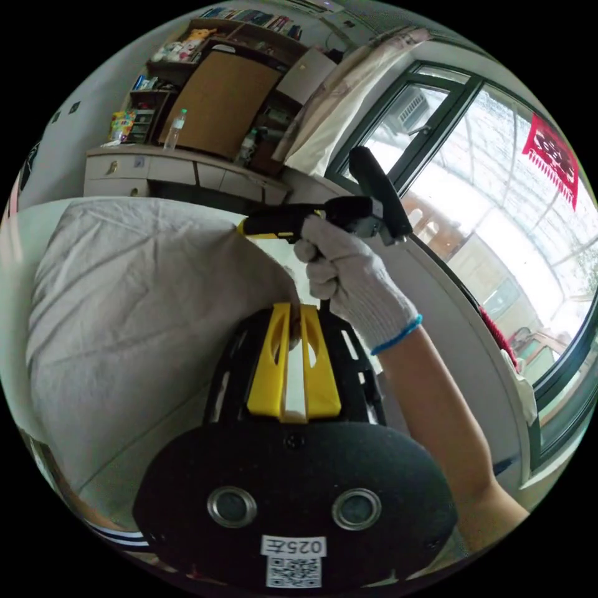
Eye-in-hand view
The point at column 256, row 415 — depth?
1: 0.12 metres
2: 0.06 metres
2

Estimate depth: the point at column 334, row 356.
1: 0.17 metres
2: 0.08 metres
2

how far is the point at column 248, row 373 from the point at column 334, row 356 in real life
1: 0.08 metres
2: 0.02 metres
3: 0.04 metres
3

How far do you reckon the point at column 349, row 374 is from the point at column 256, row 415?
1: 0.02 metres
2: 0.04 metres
2

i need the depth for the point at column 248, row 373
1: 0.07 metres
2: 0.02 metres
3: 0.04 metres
1

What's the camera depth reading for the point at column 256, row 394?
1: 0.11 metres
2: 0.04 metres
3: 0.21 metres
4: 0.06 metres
4

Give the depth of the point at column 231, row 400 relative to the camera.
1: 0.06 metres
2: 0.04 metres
1

